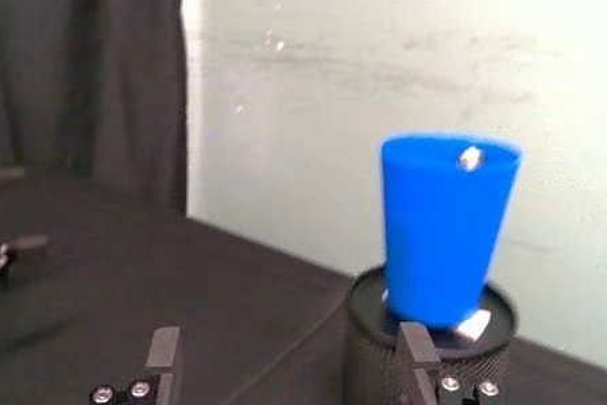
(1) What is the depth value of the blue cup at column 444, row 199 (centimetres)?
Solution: 22.5 cm.
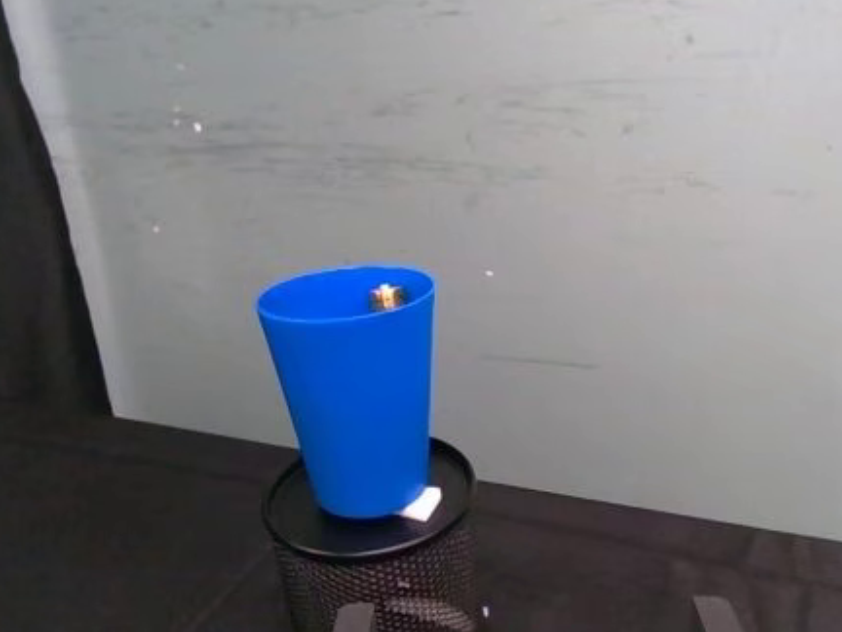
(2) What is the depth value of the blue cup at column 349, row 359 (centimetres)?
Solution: 24.8 cm.
